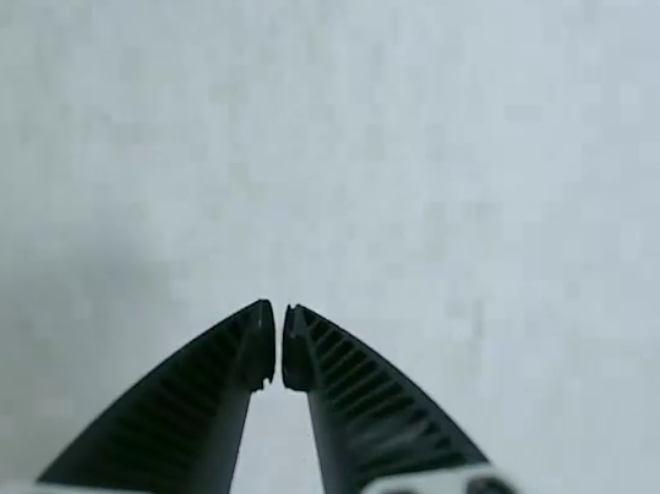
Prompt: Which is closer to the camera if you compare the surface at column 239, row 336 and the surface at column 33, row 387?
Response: the surface at column 239, row 336

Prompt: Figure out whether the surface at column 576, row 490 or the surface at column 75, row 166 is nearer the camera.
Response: the surface at column 75, row 166

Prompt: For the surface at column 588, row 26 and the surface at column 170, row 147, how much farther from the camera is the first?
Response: about 9.9 centimeters

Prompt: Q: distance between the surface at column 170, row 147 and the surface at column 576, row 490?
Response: about 23.8 centimeters

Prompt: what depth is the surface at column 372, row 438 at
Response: about 9.2 centimeters

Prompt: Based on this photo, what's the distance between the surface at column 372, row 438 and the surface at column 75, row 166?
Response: about 13.7 centimeters

